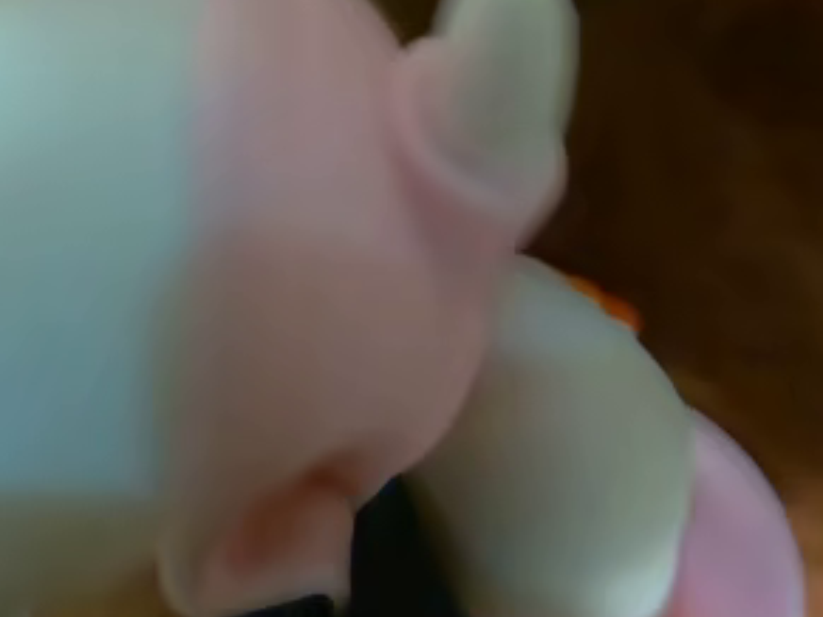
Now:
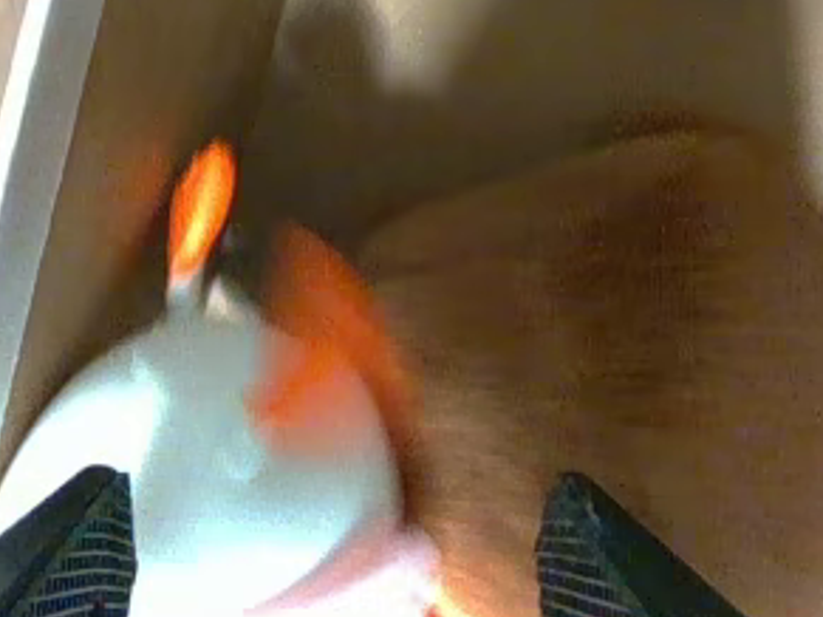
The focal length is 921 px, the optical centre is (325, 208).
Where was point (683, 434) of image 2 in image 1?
moved
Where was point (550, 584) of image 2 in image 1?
on the gripper
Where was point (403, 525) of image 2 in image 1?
moved
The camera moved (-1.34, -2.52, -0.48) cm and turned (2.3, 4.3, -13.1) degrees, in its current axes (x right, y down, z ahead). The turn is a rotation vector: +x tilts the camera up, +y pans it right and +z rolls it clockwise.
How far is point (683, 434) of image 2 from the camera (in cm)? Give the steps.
Match in image 1: it moved, so can't triangulate
Depth by eye: about 11.5 cm
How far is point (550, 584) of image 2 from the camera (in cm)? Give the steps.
Match in image 1: it moves with the camera, so can't triangulate
Depth by eye: about 9.3 cm
